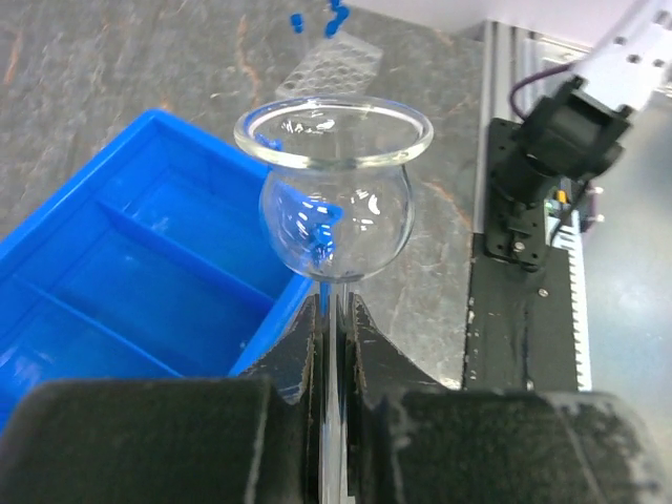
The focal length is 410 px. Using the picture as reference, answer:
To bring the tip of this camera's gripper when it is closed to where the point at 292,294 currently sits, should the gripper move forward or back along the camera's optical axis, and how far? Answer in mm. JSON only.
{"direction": "forward", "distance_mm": 153}

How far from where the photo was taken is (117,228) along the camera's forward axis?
0.374m

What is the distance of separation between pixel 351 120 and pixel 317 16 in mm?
512

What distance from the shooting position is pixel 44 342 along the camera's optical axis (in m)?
0.335

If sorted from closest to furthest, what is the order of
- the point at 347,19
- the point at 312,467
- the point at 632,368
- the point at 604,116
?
the point at 312,467
the point at 604,116
the point at 632,368
the point at 347,19

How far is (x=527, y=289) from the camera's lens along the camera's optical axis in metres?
0.431

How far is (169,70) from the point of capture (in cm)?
48.5

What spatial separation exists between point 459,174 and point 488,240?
0.093 metres

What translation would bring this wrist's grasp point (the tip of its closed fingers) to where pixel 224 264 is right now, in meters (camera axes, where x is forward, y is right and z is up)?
(0.242, -0.110, 0.009)

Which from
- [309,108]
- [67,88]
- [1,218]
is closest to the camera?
[309,108]

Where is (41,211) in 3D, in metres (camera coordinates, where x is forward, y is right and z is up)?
(0.298, -0.220, 0.031)

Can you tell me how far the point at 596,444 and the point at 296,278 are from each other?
0.282 meters

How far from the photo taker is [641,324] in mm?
434

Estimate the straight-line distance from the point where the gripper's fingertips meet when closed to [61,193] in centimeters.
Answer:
27.0

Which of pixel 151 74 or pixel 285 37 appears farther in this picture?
pixel 285 37

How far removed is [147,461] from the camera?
1.21 inches

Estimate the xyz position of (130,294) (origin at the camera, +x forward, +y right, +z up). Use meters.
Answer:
(0.363, -0.188, -0.036)

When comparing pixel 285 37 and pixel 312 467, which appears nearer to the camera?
pixel 312 467

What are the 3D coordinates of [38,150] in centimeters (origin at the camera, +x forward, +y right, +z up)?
(41.4, -30.9, 10.5)

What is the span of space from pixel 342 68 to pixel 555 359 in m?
0.401

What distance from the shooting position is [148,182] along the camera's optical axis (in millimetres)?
395

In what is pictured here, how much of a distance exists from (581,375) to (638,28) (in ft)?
0.999

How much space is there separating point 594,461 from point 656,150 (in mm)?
686

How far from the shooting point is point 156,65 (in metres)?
0.486

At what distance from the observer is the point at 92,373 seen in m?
0.331

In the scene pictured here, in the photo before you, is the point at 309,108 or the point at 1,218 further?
the point at 1,218

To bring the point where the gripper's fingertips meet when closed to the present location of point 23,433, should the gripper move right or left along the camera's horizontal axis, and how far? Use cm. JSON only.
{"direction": "left", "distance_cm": 2.4}
